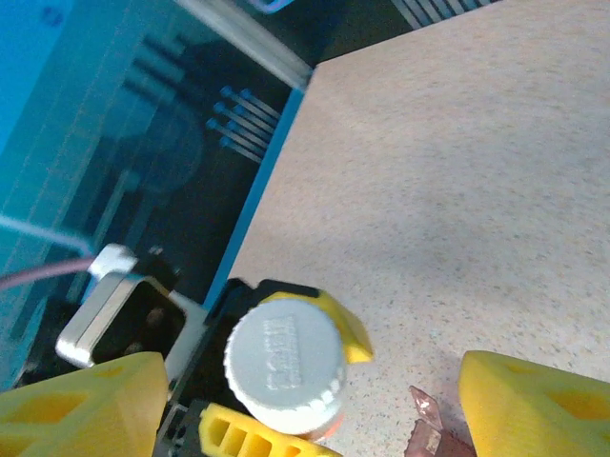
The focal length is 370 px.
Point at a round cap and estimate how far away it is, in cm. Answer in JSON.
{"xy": [284, 359], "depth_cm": 12.6}
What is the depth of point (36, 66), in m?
0.58
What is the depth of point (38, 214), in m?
0.61
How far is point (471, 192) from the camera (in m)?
0.40
